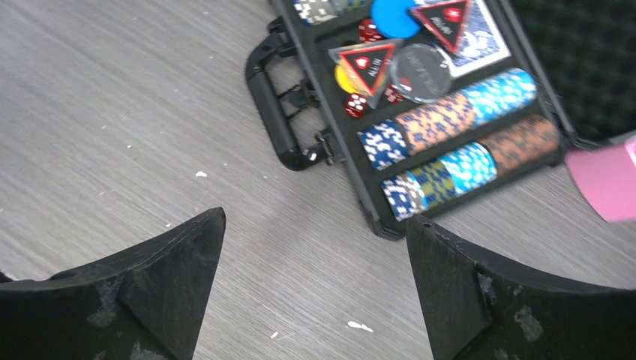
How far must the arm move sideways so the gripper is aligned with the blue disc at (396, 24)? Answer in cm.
7.7 centimetres to the right.

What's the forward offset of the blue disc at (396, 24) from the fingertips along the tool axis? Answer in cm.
23.4 centimetres.

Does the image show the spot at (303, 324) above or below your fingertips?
Below.

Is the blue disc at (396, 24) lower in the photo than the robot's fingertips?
No.

